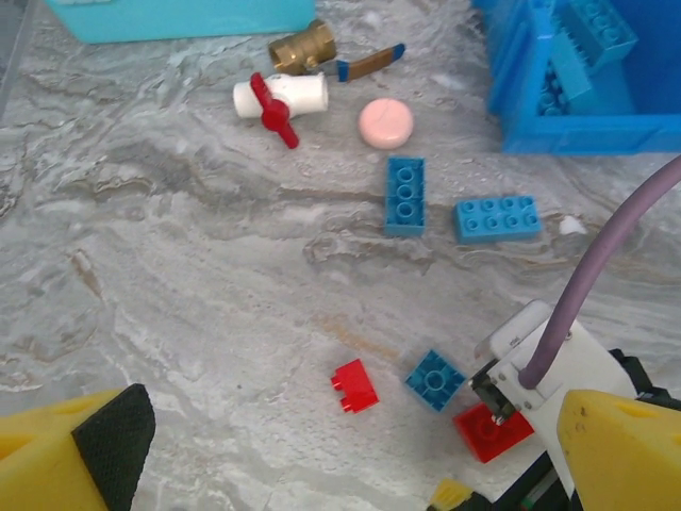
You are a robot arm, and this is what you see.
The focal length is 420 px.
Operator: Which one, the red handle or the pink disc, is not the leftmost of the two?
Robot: The pink disc
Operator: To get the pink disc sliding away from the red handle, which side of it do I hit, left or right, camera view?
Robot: Left
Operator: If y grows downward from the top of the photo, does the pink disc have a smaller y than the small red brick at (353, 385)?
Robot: Yes
